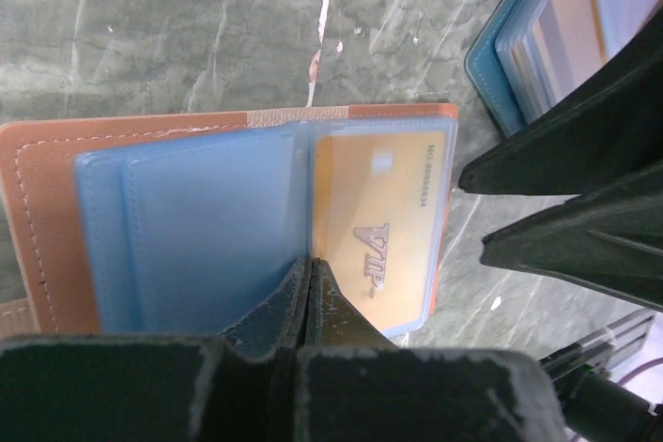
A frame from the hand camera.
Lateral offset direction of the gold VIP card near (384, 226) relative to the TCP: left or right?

right

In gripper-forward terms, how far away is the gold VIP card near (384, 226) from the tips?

about 0.7 inches

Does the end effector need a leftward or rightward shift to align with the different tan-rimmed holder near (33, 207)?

left

